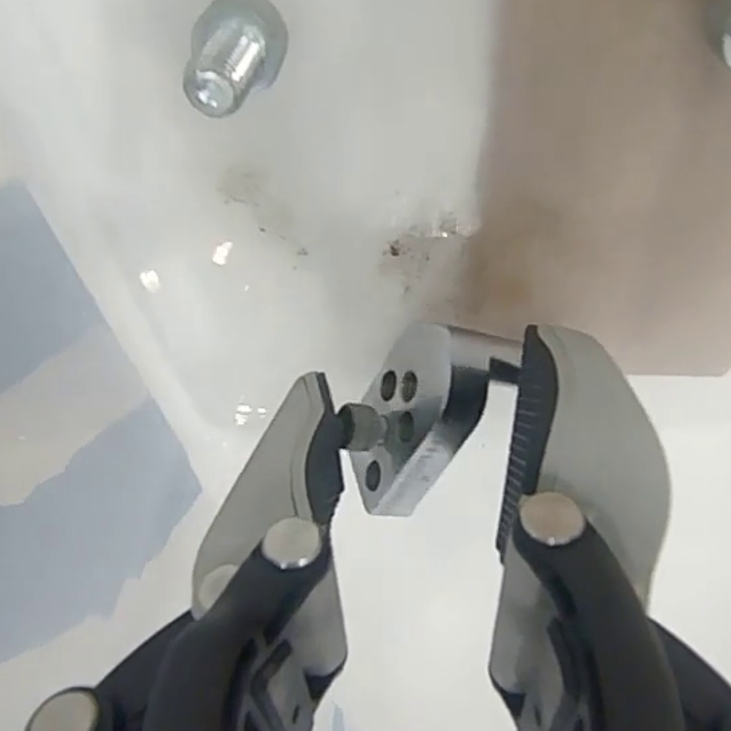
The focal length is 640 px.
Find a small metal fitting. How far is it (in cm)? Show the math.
Position in the image: (242, 32)
Edges: (187, 97), (275, 10)
Size in the image = √((275 − 187)² + (97 − 10)²) = 124 px
Real size ≈ 1.8 cm
Depth = focal length × real size ÷ size in the image = 640 × 1.8 ÷ 124 = 9.3 cm
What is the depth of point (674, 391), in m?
0.15
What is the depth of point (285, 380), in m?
0.15
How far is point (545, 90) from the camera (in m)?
0.10
